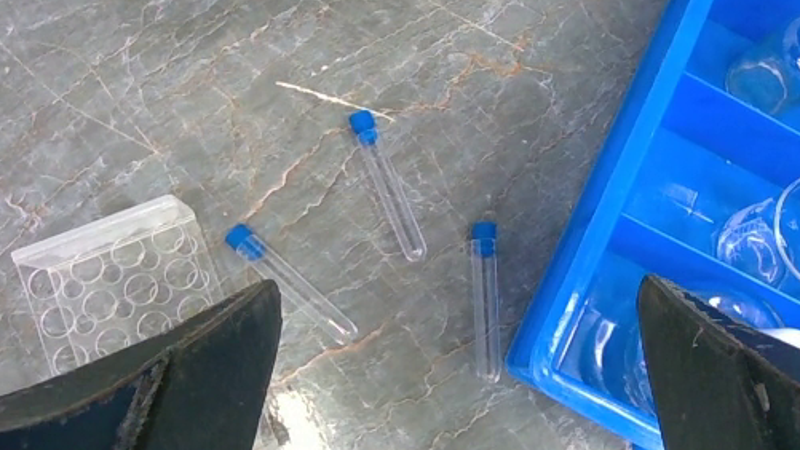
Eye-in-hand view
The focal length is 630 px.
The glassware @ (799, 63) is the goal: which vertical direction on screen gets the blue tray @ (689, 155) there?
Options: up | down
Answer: up
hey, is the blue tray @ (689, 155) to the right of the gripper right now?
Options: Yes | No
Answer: Yes
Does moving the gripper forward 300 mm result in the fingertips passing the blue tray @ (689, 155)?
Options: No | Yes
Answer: Yes
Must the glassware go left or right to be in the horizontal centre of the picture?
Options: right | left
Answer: left
